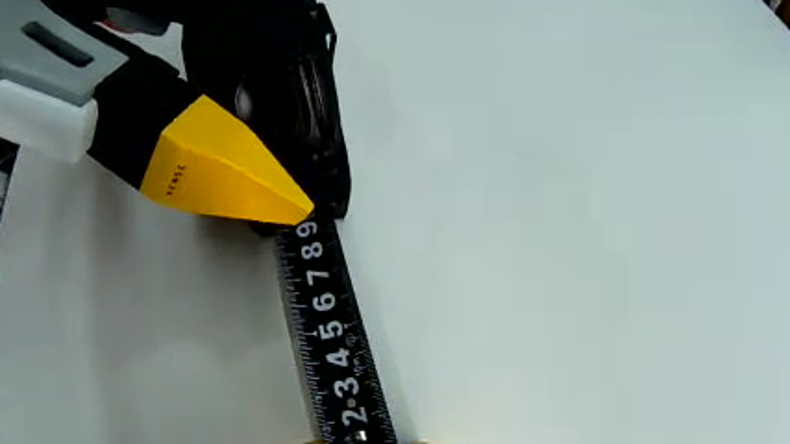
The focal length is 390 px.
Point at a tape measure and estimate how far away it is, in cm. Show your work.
Position in the image: (332, 343)
Edges: (298, 362), (367, 343)
Size in the image = √((367 − 298)² + (362 − 343)²) = 72 px
Real size ≈ 2.2 cm
Distance = focal length × real size / size in the image = 390 × 2.2 / 72 = 11.9 cm
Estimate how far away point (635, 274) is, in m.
0.145
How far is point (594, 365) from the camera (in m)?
0.132
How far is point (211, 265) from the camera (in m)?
0.154
